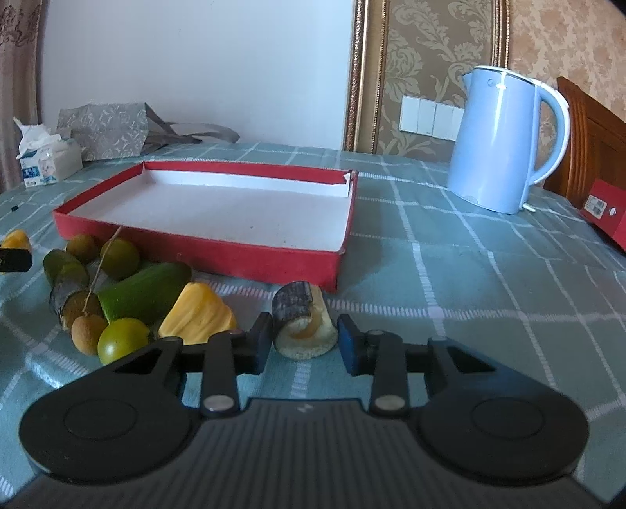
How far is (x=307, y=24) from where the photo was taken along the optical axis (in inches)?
23.85

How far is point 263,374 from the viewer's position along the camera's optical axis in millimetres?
150

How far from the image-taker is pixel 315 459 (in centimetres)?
4.1

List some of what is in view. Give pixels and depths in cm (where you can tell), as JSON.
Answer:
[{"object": "longan", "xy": [88, 331], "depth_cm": 13.2}, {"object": "blue kettle", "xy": [505, 145], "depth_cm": 35.3}, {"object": "red box", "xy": [605, 213]}]

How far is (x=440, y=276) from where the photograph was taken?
9.35 inches

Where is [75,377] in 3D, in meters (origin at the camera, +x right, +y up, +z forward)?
(-0.139, -0.078, 0.124)

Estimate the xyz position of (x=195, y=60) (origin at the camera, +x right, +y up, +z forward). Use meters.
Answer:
(-0.313, 0.545, 0.675)

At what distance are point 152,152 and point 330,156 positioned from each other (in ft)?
1.252

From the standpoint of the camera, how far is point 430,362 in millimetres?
78

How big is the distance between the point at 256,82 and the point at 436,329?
0.762 m

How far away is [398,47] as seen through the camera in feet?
1.773

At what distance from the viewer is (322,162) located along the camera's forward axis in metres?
0.519

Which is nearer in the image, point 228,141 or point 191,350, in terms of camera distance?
point 191,350

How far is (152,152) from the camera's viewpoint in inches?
21.41

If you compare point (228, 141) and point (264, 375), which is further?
point (228, 141)

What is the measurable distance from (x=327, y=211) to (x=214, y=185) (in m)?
0.165

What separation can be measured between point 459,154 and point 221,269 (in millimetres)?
422

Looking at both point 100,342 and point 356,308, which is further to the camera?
point 356,308
